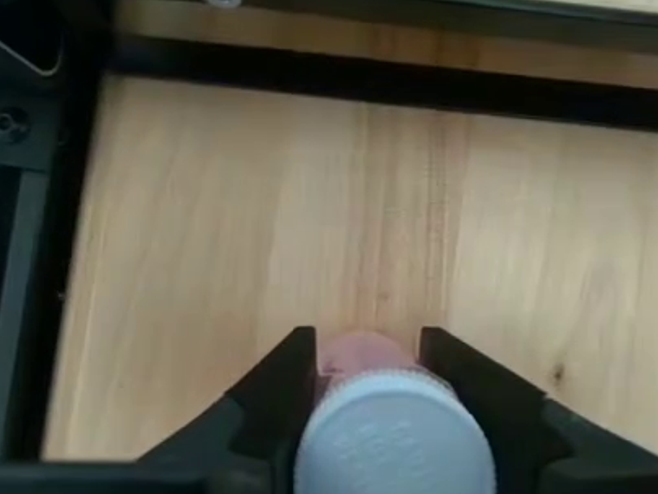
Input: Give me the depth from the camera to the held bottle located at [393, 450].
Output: 6.4 cm
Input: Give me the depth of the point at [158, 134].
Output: 13.4 cm
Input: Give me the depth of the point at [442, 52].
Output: 12.4 cm
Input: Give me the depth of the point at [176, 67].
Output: 13.2 cm
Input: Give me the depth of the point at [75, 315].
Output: 13.1 cm
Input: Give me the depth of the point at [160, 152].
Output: 13.4 cm
